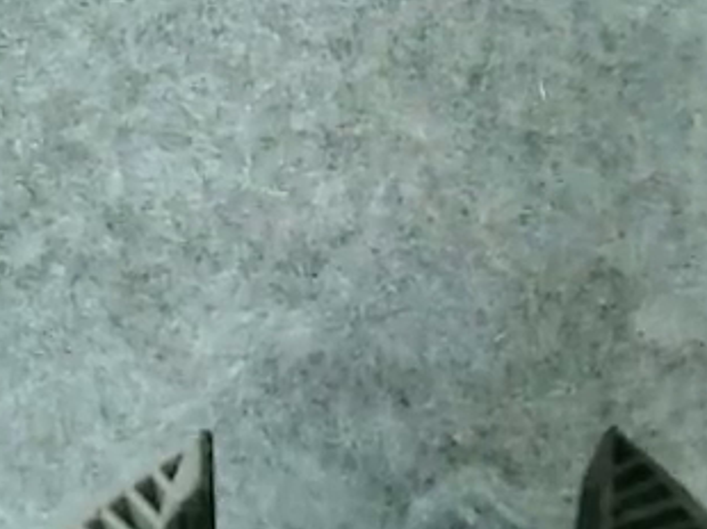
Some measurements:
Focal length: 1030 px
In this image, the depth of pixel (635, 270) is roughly 7.9 inches.
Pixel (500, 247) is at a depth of 7.9 inches.
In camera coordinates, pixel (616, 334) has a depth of 7.8 inches.
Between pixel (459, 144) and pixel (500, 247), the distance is 0.9 inches.
